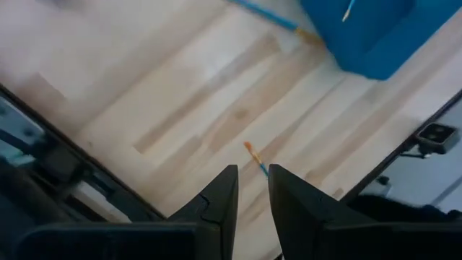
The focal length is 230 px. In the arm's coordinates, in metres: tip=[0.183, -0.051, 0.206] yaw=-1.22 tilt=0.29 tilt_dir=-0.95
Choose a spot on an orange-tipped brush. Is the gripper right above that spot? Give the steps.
Orange-tipped brush: at (256, 159)
Spot straight below the gripper: (195, 104)
Offset right in the image ~ 0.089 m
Offset up in the image ~ -0.090 m
Image right, in the arm's axes = (cos(yaw), sin(yaw)) = (cos(-1.22), sin(-1.22)) = (0.344, -0.939)
Image up, in the arm's axes = (-sin(yaw), cos(yaw)) = (0.939, 0.344)
Move = offset right * image right + offset up * image up = 0.089 * (0.344, -0.939) + (-0.090) * (0.939, 0.344) = (-0.054, -0.115) m
Goal = tip + move = (0.183, -0.051) + (-0.054, -0.115) = (0.129, -0.166) m
Length of the move = sqrt((-0.054)**2 + (-0.115)**2) = 0.127 m
Lined up (within 0.02 m)? 0.127 >= 0.02, so no
